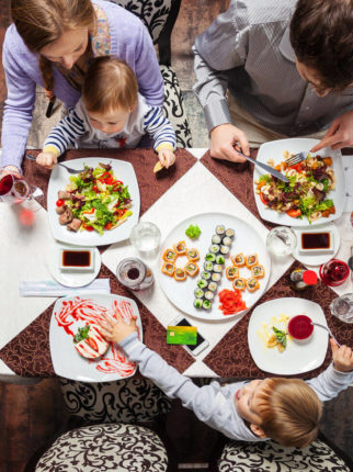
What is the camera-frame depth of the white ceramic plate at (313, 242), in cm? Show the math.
Edges: (296, 245), (339, 245)
Real size across the line of sight ≈ 15.7 cm
Apparent size = 339 − 296 = 43 px
Focal length ≈ 420 px
Depth = focal length × real size ÷ apparent size = 420 × 15.7 ÷ 43 = 153.3 cm
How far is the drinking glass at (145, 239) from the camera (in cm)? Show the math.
Edges: (145, 221), (145, 257)
Real size across the line of sight ≈ 12.8 cm
Apparent size = 257 − 221 = 36 px
Depth = focal length × real size ÷ apparent size = 420 × 12.8 ÷ 36 = 149.3 cm
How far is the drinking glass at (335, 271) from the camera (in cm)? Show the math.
Edges: (319, 272), (350, 272)
Real size across the line of sight ≈ 11.0 cm
Apparent size = 350 − 319 = 31 px
Depth = focal length × real size ÷ apparent size = 420 × 11.0 ÷ 31 = 149.0 cm
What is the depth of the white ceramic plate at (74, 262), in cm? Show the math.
Edges: (48, 265), (101, 265)
Real size across the line of sight ≈ 19.3 cm
Apparent size = 101 − 48 = 53 px
Depth = focal length × real size ÷ apparent size = 420 × 19.3 ÷ 53 = 152.9 cm
